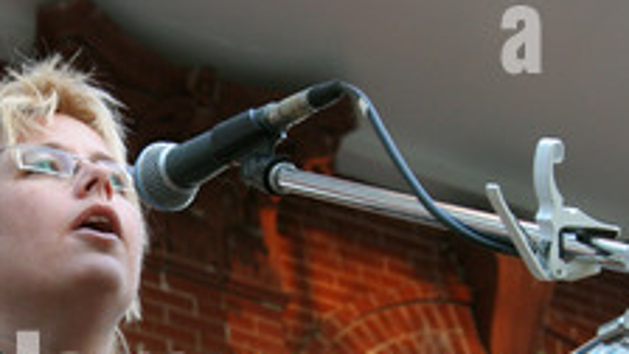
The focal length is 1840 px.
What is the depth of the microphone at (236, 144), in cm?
277.3
